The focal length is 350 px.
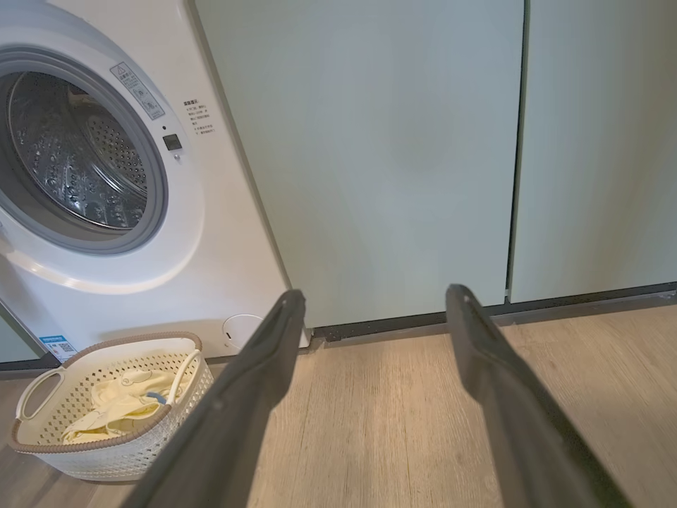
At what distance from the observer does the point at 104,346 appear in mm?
742

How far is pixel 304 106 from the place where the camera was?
1.653 feet

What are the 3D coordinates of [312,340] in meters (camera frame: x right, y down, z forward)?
(-0.057, 0.198, 0.806)

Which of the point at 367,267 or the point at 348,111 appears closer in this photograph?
the point at 348,111

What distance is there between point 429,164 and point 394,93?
118 mm

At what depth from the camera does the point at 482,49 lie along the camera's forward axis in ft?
1.449

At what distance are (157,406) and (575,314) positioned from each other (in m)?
0.831

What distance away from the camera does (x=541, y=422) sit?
0.193 feet

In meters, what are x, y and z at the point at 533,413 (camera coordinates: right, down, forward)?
(0.036, 0.030, 0.061)

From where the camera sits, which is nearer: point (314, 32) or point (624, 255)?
point (314, 32)

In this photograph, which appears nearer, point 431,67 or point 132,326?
point 431,67

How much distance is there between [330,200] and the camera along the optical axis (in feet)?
1.901

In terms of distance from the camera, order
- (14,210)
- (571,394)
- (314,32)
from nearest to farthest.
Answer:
(314,32) → (571,394) → (14,210)

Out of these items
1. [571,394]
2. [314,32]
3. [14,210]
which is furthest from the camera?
[14,210]

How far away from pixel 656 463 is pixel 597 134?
0.494 meters

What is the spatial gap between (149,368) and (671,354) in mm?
1030

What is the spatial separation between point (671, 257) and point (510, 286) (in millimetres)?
307

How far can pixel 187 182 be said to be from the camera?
0.598 meters

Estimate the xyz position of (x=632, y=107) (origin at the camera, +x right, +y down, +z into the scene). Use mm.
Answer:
(432, -217, 456)

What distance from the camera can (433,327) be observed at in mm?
780

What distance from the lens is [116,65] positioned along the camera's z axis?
0.510 m

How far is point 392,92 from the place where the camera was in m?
0.482

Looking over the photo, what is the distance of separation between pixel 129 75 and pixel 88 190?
0.850ft
